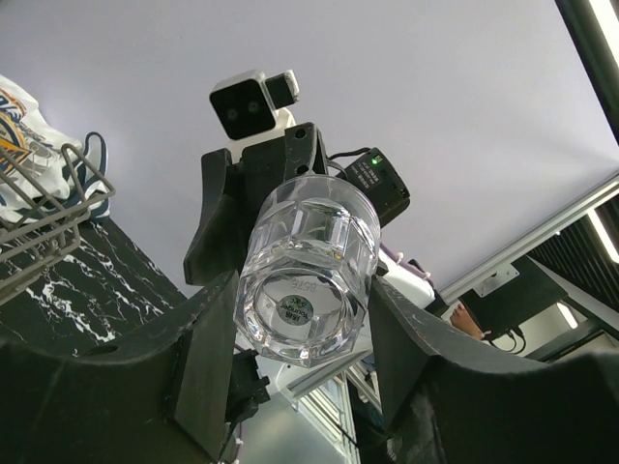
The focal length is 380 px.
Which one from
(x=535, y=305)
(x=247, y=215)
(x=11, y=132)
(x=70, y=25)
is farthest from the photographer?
(x=535, y=305)

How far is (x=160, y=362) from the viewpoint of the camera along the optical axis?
6.8 centimetres

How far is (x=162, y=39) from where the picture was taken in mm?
721

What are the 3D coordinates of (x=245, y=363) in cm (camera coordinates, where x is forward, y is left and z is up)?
(56.4, 9.9, -19.3)

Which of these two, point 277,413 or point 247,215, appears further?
point 277,413

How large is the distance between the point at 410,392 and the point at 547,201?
90.4 centimetres

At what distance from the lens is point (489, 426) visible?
57 millimetres

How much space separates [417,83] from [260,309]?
734mm

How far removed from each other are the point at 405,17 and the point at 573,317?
411.2 centimetres

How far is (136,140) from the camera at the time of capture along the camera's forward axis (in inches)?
30.53

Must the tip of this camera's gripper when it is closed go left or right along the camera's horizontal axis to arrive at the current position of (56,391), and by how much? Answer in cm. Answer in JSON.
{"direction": "left", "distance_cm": 2.9}

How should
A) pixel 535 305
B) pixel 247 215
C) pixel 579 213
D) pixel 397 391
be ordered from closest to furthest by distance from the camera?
pixel 397 391, pixel 247 215, pixel 579 213, pixel 535 305

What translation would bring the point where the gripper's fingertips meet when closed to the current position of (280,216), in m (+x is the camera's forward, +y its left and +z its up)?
(0.007, 0.011, 0.027)

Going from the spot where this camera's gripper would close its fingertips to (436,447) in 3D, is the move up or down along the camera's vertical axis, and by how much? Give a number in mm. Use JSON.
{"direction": "down", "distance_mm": 23}

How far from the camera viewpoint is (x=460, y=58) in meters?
0.737

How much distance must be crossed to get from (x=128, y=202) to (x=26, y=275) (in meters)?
0.496

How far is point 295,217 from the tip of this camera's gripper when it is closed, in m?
0.027

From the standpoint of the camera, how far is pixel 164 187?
806 mm

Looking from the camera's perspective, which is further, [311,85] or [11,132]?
[311,85]

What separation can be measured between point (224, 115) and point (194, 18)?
1.818ft

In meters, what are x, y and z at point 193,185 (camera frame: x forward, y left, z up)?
(0.806, 0.250, 0.108)

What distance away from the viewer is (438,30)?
721 mm

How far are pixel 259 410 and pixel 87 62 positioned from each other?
0.779 m

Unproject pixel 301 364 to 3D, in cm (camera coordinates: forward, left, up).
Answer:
(14.3, 0.4, -4.9)

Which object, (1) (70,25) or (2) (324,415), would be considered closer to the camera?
(1) (70,25)

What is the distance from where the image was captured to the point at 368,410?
149.3cm

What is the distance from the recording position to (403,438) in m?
0.095
